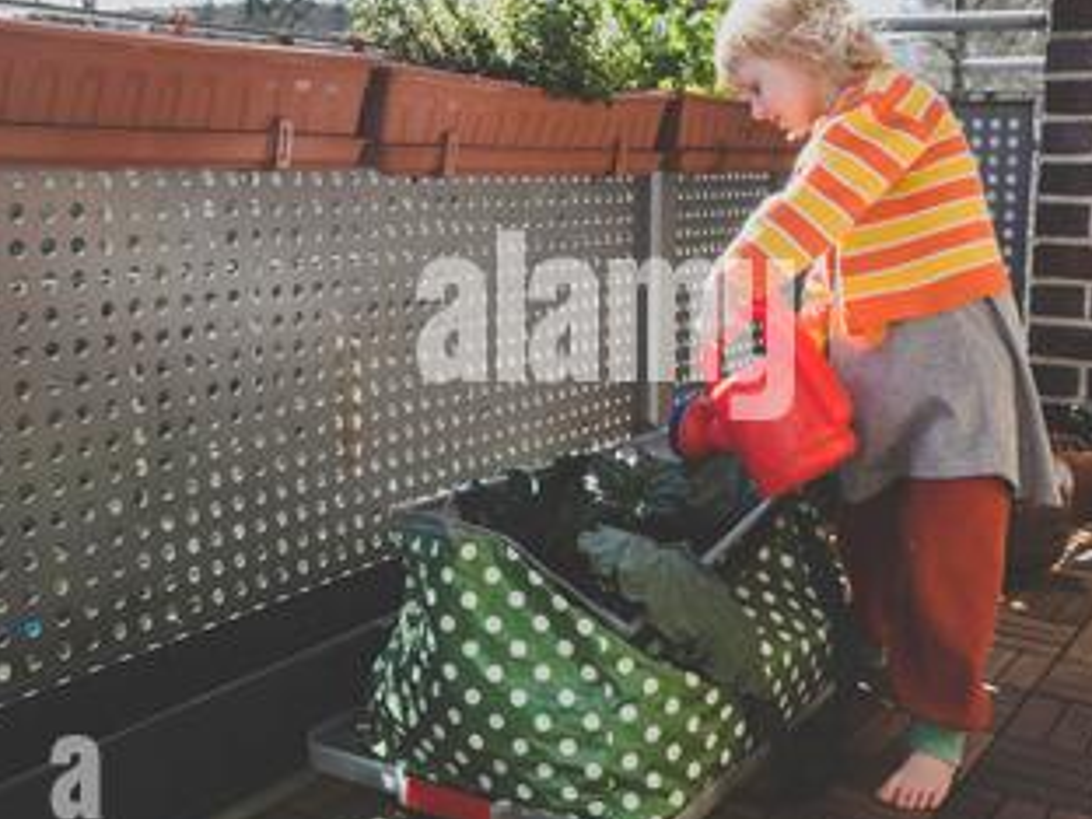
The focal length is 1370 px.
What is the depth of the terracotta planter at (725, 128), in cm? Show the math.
Opposite edges: (659, 140), (791, 160)
Actual size: about 30.4 cm
Size in pixels = sqrt((791 - 659)^2 + (160 - 140)^2) = 134 px
Depth = focal length * actual size / size in pixels = 1370 * 30.4 / 134 = 310.8 cm
